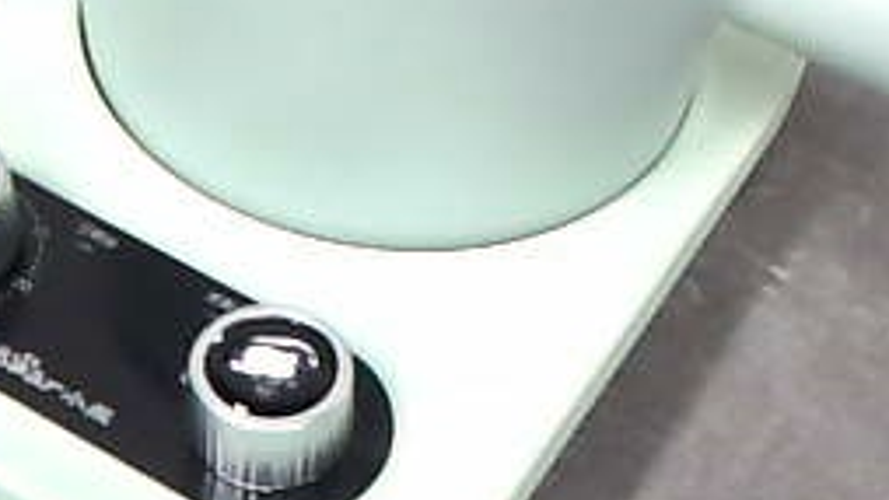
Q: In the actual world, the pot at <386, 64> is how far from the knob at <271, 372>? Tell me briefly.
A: Around 66 millimetres, point to point.
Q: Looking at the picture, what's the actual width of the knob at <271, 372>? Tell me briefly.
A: About 32 millimetres across.
